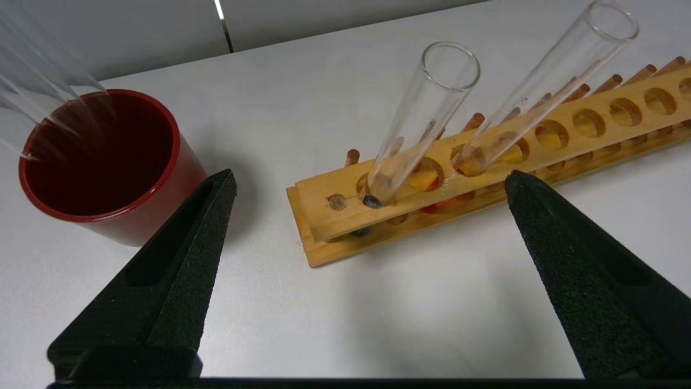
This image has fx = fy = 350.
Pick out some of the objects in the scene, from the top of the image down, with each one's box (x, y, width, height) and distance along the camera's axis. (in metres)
clear glass test tube: [452, 1, 187, 175]; 0.111 m
wooden test tube rack: [287, 66, 404, 201]; 0.216 m
red cup: [19, 89, 188, 157]; 0.248 m

